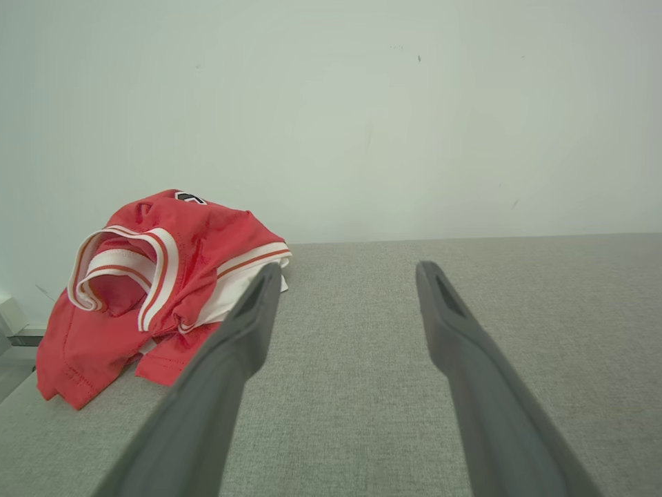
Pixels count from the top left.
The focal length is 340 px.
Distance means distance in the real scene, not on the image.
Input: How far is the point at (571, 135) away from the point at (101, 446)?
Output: 75.8 cm.
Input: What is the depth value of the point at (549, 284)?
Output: 34.0 cm.
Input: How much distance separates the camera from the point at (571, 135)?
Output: 56.9 cm.
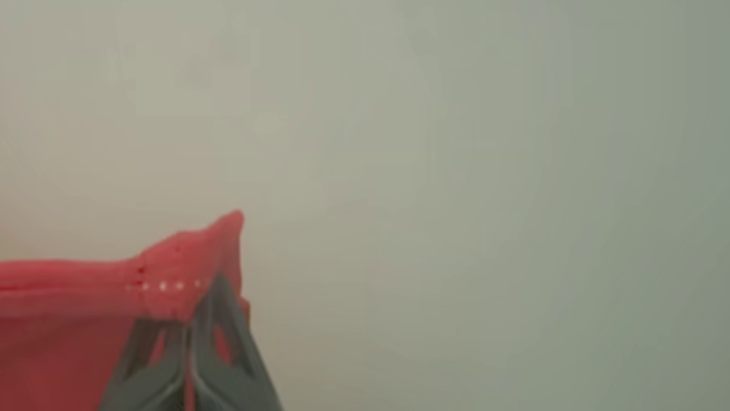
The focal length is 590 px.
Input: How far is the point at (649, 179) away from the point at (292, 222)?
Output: 18.0 cm.
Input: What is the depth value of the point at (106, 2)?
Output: 30.1 cm.
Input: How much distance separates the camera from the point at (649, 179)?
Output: 33.4 cm.
